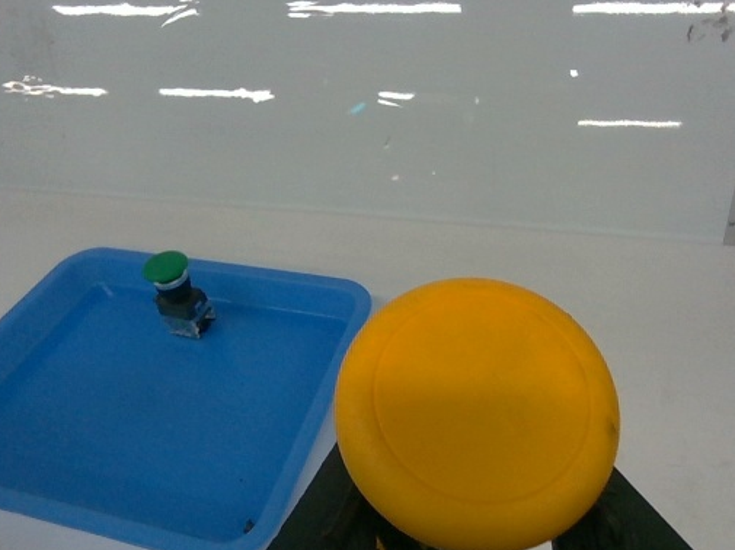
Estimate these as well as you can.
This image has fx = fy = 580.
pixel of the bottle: No bottle in view.
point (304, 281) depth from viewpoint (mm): 528
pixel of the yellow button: (476, 413)
